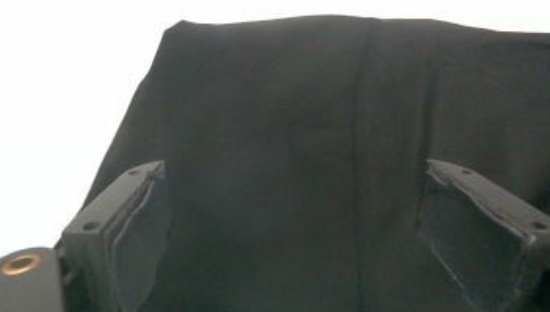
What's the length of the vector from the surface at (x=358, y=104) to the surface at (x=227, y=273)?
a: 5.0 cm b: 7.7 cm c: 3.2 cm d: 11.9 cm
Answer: d
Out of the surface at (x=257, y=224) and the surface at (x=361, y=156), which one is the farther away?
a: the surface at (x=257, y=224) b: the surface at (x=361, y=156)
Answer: b
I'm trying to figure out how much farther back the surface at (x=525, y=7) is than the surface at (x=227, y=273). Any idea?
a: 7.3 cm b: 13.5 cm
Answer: b
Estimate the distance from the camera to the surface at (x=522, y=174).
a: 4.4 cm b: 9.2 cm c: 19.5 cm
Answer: c
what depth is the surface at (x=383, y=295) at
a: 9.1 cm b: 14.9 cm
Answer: b
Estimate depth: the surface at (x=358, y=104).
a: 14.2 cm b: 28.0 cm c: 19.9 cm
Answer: c
